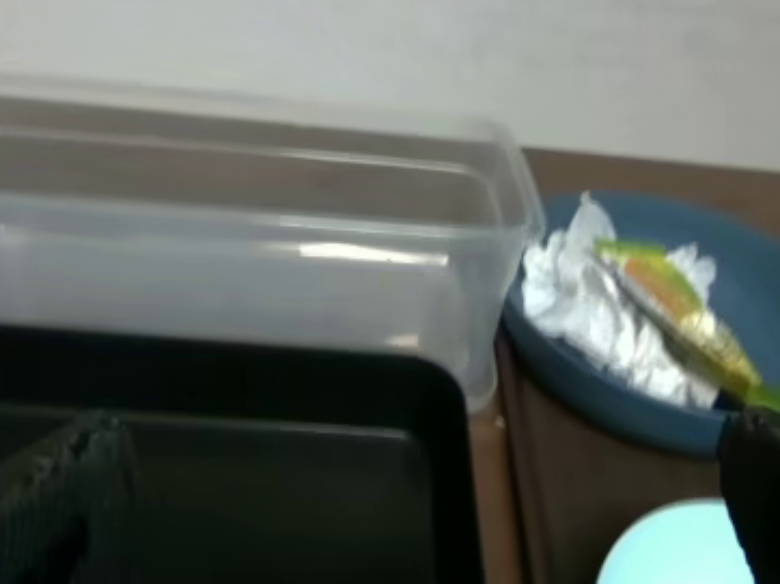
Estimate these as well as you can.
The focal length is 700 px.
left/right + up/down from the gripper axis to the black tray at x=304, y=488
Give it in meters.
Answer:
0.050 meters left, 0.169 meters down.
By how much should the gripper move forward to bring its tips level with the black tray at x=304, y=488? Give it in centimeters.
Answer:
14.2 centimeters.
